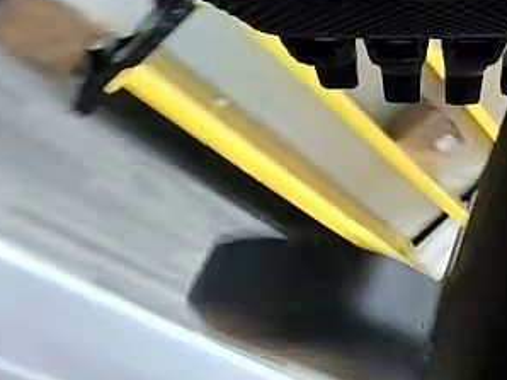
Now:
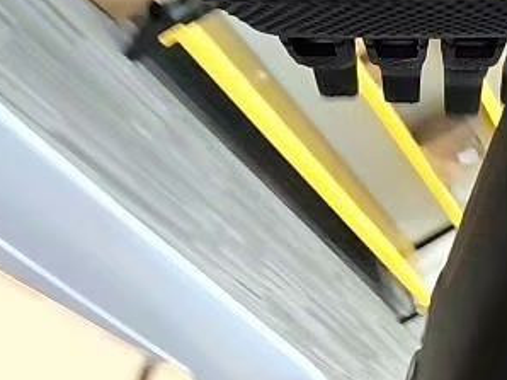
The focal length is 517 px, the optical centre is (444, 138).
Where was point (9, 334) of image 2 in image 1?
out of view
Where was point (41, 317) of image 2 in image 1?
out of view
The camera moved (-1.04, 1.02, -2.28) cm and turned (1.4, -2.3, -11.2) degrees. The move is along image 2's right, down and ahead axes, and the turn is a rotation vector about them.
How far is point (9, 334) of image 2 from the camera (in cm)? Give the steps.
Match in image 1: out of view, so can't triangulate
Estimated depth: about 38.2 cm
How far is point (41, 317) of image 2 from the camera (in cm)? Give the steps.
Match in image 1: out of view, so can't triangulate
Estimated depth: about 40.9 cm
